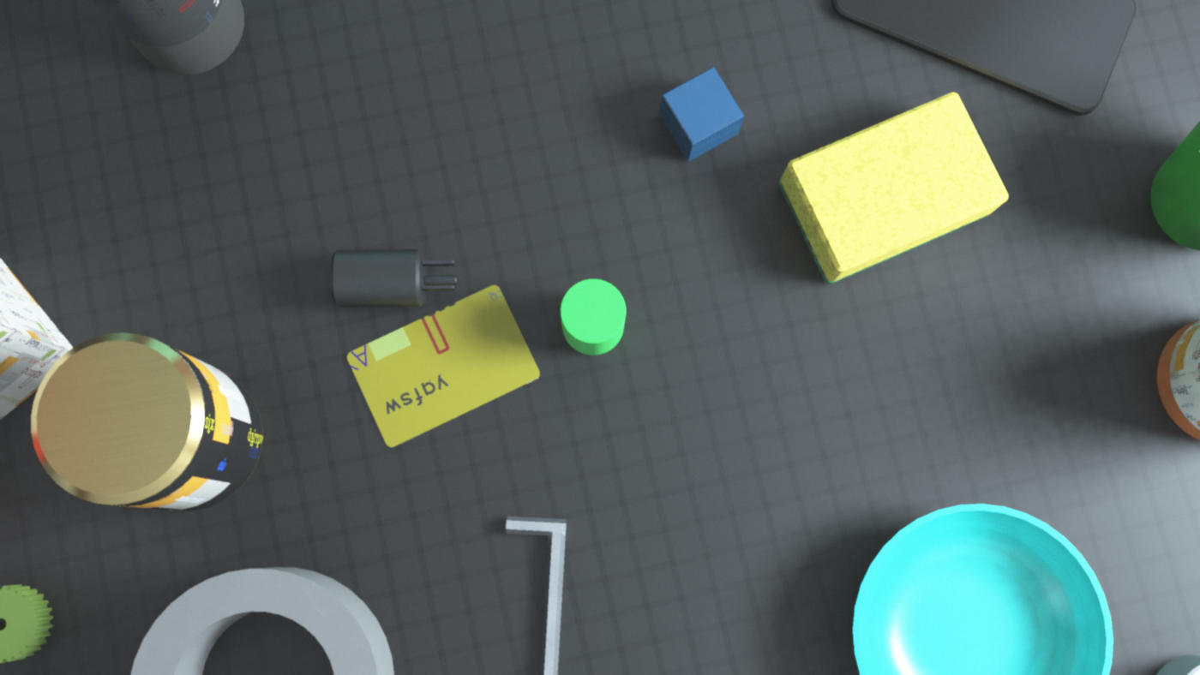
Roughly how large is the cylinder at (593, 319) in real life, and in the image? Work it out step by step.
True size: about 3.7 cm
Opposite edges: (593, 279), (593, 354)
Size in the image = 354 - 279 = 75 px
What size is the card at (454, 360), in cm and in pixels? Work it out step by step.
True size: about 8.6 cm
Opposite edges: (367, 401), (519, 330)
Size in the image = sqrt((519 - 367)^2 + (401 - 330)^2) = 168 px
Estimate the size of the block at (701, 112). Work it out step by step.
True size: about 3.6 cm
Opposite edges: (670, 132), (731, 95)
Size in the image = sqrt((731 - 670)^2 + (132 - 95)^2) = 71 px
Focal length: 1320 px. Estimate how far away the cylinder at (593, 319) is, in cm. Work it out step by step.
Depth = focal length * true size / size in the image = 1320 * 3.7 / 75 = 65.1 cm
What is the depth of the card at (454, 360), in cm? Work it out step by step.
Depth = focal length * true size / size in the image = 1320 * 8.6 / 168 = 67.6 cm
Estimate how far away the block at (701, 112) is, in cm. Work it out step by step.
Depth = focal length * true size / size in the image = 1320 * 3.6 / 71 = 66.9 cm
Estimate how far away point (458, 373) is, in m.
0.673
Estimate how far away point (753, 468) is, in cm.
66.8
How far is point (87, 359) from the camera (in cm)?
56.3
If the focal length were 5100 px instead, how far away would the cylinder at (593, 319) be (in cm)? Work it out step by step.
Depth = focal length * true size / size in the image = 5100 * 3.7 / 75 = 251.6 cm
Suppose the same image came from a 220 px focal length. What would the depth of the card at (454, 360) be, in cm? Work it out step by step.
Depth = focal length * true size / size in the image = 220 * 8.6 / 168 = 11.3 cm
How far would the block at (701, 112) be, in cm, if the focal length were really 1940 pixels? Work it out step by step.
Depth = focal length * true size / size in the image = 1940 * 3.6 / 71 = 98.4 cm
